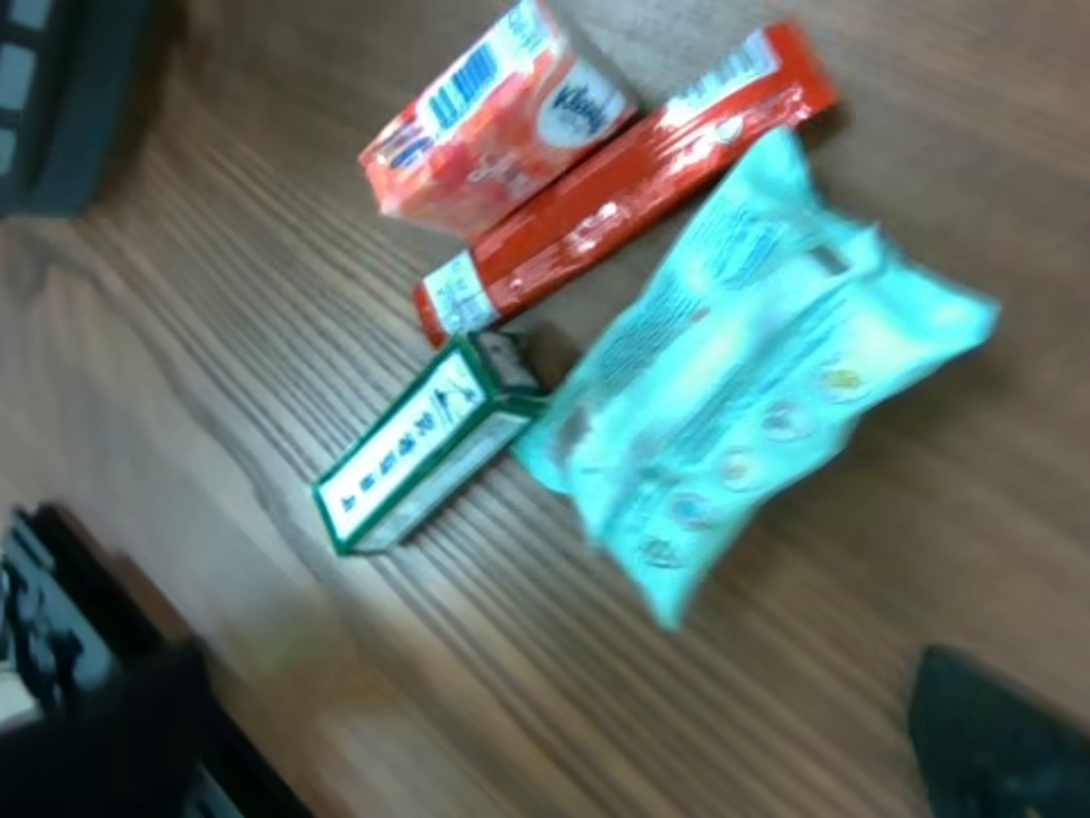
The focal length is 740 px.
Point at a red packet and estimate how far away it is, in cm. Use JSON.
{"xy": [764, 89], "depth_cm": 21.2}
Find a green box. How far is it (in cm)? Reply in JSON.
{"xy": [471, 401], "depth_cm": 24.0}
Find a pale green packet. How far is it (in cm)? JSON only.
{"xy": [784, 326], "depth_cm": 18.8}
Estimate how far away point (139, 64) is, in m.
0.35
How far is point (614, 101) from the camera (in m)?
0.22
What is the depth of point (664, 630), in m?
0.24
